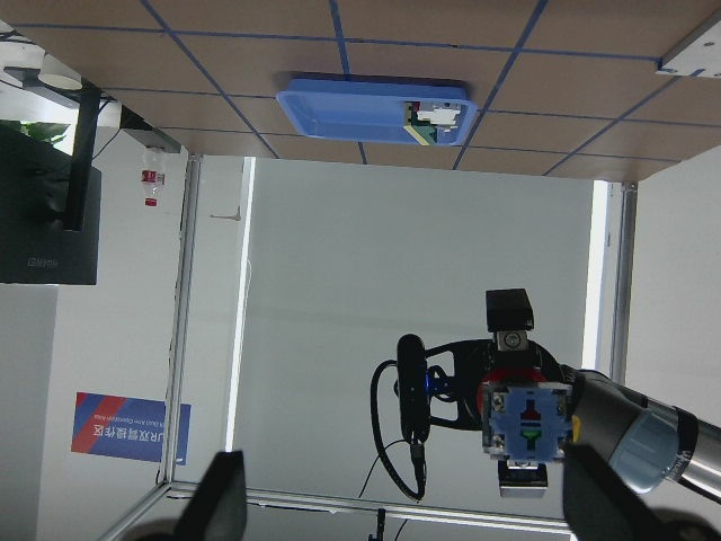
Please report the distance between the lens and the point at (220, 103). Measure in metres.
approx. 1.011 m
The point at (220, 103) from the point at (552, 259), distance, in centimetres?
approx. 191.4 cm
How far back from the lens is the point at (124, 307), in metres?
approx. 2.587 m
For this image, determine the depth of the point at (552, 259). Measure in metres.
approx. 2.495 m
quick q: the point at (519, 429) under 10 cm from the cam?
no
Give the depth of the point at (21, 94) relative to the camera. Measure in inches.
approx. 48.9 in
